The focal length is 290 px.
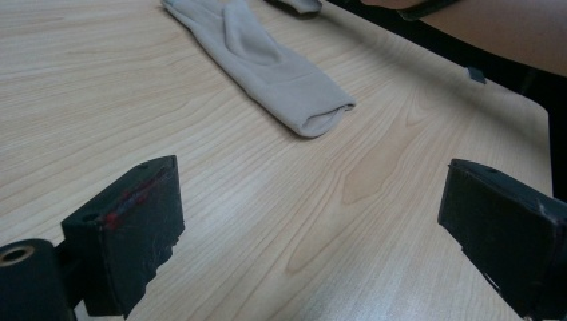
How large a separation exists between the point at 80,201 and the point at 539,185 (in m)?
0.330

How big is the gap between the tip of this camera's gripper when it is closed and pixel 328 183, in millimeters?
75

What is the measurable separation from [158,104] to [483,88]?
15.34 inches

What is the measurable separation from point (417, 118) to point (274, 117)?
5.69 inches

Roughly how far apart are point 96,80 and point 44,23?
3.77 inches

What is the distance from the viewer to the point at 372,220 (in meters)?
0.173

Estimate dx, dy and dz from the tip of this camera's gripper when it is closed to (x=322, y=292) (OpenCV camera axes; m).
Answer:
(0.009, 0.054, 0.021)

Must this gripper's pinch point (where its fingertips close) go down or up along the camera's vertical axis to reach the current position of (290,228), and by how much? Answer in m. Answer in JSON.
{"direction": "down", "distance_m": 0.029}

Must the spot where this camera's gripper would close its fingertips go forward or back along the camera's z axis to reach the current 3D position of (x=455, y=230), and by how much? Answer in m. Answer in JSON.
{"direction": "back", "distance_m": 0.026}

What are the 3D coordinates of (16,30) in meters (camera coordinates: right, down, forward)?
(-0.206, -0.101, 0.223)

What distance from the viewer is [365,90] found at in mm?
291

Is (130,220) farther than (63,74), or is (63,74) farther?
(63,74)

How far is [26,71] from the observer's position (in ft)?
0.631

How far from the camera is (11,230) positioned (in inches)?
4.75

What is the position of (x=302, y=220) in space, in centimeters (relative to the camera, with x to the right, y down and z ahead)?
(1.1, 3.3, 16.1)

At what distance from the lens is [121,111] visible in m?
0.187

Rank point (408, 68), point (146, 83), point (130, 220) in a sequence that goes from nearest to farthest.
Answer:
point (130, 220) → point (146, 83) → point (408, 68)

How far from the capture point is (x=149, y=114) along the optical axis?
0.191m

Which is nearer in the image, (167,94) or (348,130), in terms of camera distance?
(167,94)

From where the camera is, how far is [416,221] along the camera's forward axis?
0.594ft

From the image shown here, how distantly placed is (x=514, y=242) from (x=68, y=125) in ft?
0.689

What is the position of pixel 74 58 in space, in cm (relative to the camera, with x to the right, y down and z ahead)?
(-15.7, -7.7, 21.5)

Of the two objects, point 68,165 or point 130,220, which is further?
point 68,165

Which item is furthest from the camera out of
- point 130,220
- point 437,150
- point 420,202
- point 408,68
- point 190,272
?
point 408,68

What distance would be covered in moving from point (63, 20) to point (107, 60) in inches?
2.90

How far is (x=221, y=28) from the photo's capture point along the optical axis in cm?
29.1

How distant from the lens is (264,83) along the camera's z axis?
0.808 feet
